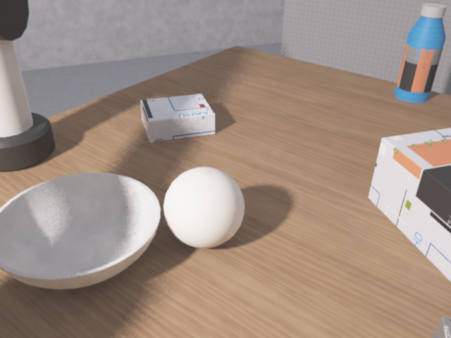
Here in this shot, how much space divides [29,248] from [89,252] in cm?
4.8

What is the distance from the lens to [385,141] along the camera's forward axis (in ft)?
1.288

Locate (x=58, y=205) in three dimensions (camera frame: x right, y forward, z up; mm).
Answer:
(-149, 389, -32)

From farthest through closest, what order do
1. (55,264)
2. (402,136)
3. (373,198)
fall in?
(373,198)
(402,136)
(55,264)

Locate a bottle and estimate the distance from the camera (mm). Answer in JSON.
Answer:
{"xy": [421, 55], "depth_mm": 600}

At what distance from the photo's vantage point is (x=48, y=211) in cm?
38.3

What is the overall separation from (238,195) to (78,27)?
3.002 m

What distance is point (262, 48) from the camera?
3.491 m

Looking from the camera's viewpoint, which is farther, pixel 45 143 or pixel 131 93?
pixel 131 93

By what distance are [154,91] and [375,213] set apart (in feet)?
1.265

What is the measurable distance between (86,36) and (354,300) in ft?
10.141

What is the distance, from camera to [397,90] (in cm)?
64.9

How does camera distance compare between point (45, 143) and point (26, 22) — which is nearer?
point (26, 22)

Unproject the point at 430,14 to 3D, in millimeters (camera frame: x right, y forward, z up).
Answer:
(273, 580, 206)

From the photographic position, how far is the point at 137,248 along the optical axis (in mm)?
313

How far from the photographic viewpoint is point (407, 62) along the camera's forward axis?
2.027ft

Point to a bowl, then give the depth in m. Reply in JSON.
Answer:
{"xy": [76, 229], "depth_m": 0.381}

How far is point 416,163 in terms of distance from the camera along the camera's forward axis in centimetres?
36.0

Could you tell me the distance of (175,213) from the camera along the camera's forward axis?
1.105 feet
